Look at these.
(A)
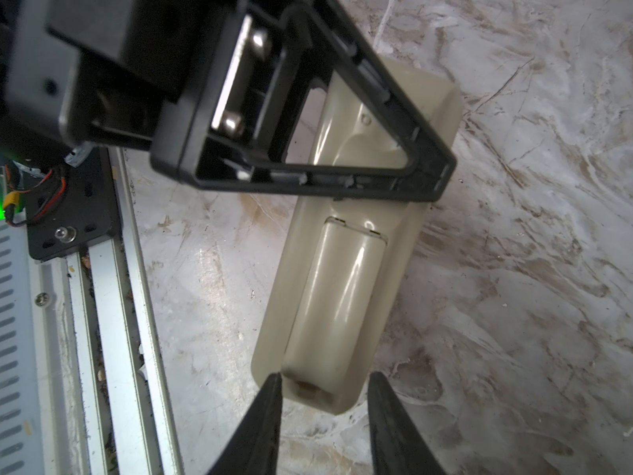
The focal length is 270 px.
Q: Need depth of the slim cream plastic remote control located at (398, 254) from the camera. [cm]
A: Roughly 10.0 centimeters.
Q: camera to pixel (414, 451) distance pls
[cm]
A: Depth: 6.1 centimeters.
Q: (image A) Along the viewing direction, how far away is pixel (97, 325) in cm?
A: About 23.0 centimeters.
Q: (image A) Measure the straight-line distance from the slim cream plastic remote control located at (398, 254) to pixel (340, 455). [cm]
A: Approximately 16.5 centimeters.
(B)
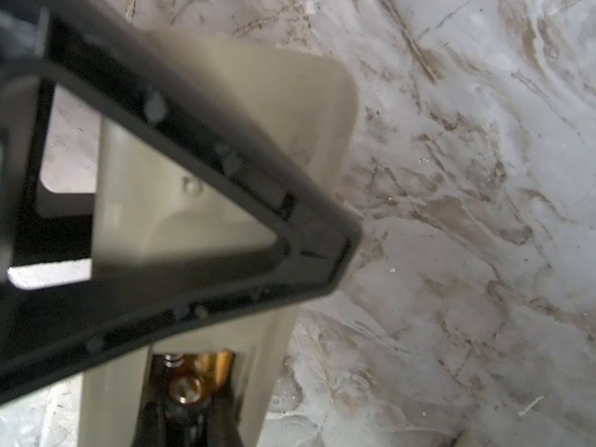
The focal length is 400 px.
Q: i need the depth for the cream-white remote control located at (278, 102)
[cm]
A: Close to 6.9 centimeters.
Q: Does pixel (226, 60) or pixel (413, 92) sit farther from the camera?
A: Pixel (413, 92), by depth.
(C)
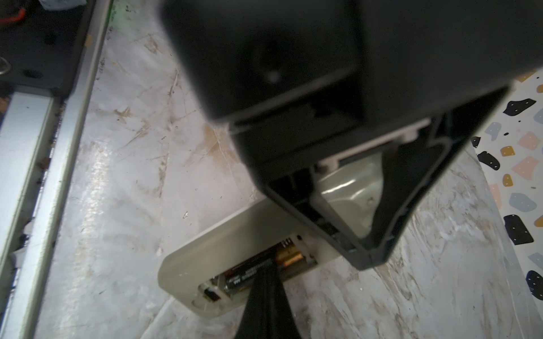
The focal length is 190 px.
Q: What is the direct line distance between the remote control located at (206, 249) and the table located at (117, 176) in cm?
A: Estimated: 11.4 centimeters.
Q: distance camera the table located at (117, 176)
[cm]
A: 15.2 centimeters, roughly.
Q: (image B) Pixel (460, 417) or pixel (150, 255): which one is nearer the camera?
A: It's pixel (150, 255).
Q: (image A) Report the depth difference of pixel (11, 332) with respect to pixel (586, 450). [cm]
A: Something like 4.0 centimeters.
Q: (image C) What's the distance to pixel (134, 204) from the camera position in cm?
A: 15.2 centimeters or so.
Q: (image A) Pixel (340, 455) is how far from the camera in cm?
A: Depth: 18.9 centimeters.
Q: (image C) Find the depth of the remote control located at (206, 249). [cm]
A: Its depth is about 9.1 centimeters.
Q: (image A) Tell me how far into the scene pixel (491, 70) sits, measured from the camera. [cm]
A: I'd say 26.2 centimeters.
